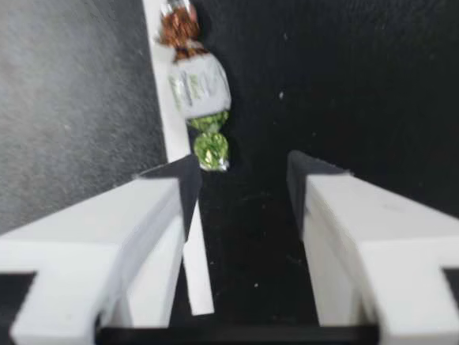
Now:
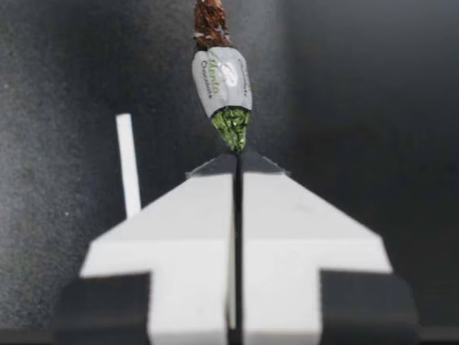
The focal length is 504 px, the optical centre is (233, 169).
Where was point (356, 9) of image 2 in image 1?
out of view
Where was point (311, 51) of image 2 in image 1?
out of view
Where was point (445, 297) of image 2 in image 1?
out of view
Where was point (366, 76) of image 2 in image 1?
out of view
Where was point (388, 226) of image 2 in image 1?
out of view
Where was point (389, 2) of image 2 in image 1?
out of view
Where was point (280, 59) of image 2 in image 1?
out of view
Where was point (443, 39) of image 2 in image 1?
out of view
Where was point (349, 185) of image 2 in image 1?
out of view
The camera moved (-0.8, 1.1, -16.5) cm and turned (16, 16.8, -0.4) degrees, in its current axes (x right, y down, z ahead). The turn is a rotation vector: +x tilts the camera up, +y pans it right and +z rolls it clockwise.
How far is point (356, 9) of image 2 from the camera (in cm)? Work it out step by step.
Same point in image 1: out of view, so can't triangulate
Estimated depth ≈ 37.5 cm
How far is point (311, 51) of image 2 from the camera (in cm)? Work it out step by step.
Same point in image 1: out of view, so can't triangulate
Estimated depth ≈ 36.1 cm
